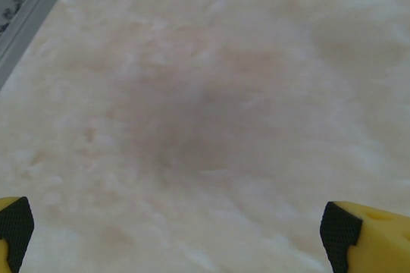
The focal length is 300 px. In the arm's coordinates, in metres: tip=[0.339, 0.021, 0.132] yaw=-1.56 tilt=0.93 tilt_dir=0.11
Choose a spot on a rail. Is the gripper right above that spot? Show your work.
Rail: at (5, 50)
Going straight down, the gripper lands at: (199, 236)
Error right in the picture ≈ -0.198 m
Error up in the picture ≈ 0.180 m
Picture right, in the arm's axes = (cos(yaw), sin(yaw)) = (cos(-1.56), sin(-1.56)) = (0.011, -1.000)
Picture up, in the arm's axes = (-sin(yaw), cos(yaw)) = (1.000, 0.011)
Move = error right × picture right + error up × picture up = -0.198 × (0.011, -1.000) + 0.180 × (1.000, 0.011) = (0.178, 0.200) m
New position = tip + move = (0.339, 0.021) + (0.178, 0.200) = (0.517, 0.221) m
Distance to move = √(0.178² + 0.200²) = 0.268 m
Lined up (within 0.02 m)? 0.268 ≥ 0.02, so no
